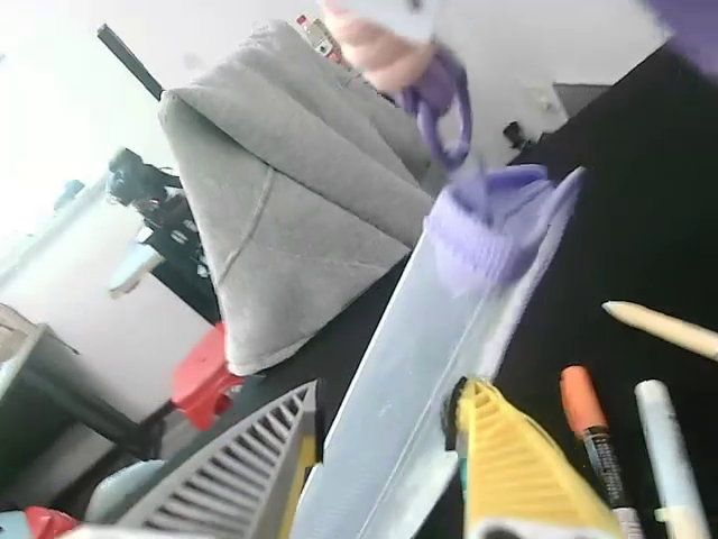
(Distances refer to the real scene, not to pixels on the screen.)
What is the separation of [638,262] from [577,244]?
0.155 feet

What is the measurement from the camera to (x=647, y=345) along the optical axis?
0.885ft

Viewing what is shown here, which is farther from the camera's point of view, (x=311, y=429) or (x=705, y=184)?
(x=705, y=184)

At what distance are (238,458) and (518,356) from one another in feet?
0.863

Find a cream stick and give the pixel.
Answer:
(662, 328)

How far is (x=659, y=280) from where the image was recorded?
0.958ft

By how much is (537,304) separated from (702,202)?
11.4 centimetres

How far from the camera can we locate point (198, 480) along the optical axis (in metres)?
0.081

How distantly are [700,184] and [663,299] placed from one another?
0.093 m

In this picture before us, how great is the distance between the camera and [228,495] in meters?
0.079

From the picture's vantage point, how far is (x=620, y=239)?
331 millimetres

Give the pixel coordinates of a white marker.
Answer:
[664,432]

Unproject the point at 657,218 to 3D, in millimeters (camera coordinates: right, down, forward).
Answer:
(197, -29, 324)

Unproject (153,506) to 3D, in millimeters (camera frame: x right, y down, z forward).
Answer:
(-28, 36, 75)

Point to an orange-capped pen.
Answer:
(585, 410)

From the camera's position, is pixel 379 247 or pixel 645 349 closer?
pixel 645 349

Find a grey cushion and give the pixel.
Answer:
[292,191]

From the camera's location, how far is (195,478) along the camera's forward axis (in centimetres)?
8.1

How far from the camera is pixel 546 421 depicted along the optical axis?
0.902ft

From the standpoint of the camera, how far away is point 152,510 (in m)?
0.074

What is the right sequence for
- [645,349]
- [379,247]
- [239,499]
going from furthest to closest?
[379,247] → [645,349] → [239,499]
